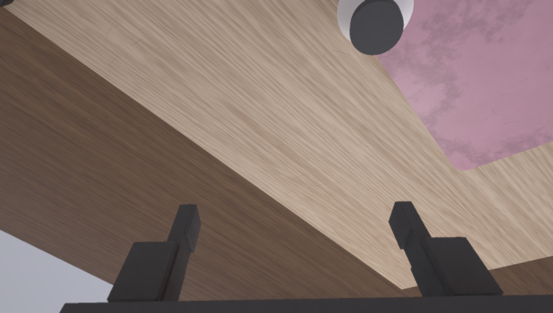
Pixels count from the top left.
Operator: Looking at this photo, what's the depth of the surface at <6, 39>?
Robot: 142.6cm
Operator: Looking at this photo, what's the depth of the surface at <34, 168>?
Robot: 219.4cm
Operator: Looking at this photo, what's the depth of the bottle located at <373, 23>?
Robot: 16.3cm
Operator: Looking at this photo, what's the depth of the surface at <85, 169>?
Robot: 203.8cm
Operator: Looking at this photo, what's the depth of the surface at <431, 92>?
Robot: 31.7cm
